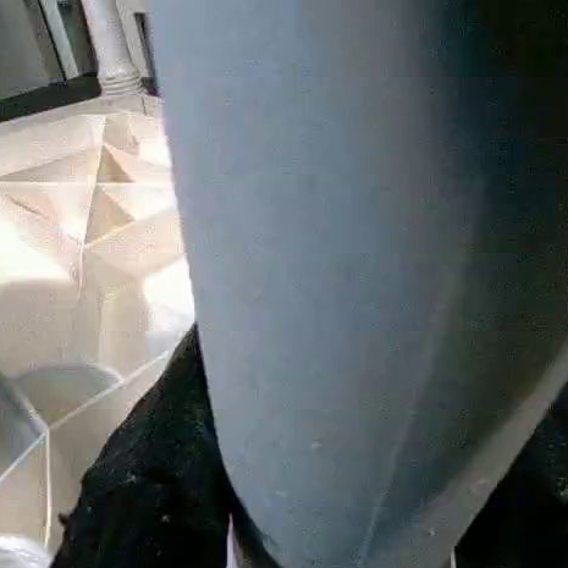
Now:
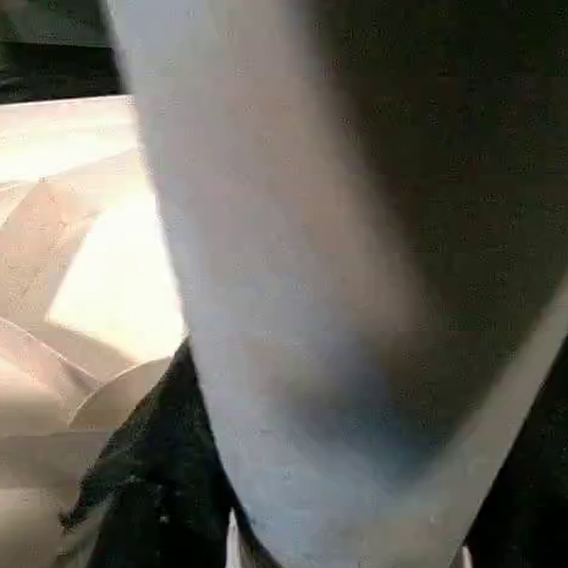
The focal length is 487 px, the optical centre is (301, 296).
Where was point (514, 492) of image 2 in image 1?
on the gripper
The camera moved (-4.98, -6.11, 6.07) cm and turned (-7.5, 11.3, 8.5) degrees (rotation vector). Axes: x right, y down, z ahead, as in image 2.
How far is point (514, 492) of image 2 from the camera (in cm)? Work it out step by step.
In image 1: it moves with the camera, so can't triangulate
Estimated depth ≈ 6.6 cm
